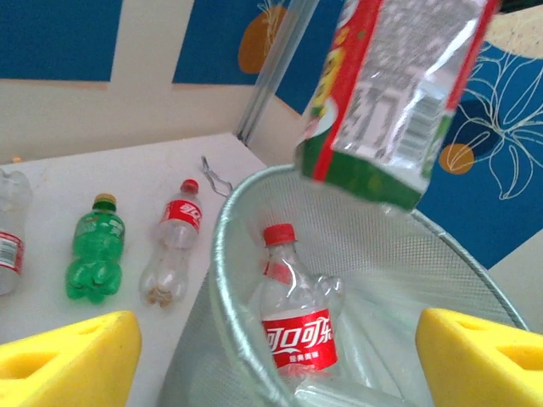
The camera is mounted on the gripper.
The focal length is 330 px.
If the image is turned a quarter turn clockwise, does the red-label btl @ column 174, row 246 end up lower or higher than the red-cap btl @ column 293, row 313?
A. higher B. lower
A
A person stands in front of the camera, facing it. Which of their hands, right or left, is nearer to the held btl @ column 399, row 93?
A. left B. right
A
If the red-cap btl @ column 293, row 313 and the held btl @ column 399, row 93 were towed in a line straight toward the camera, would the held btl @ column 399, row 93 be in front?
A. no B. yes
B
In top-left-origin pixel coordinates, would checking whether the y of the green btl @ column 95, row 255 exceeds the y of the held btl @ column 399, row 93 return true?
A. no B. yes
B
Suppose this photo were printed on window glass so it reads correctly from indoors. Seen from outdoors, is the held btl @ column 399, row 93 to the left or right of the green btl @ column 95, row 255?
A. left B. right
A
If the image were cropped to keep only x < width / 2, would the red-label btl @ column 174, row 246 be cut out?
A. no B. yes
A
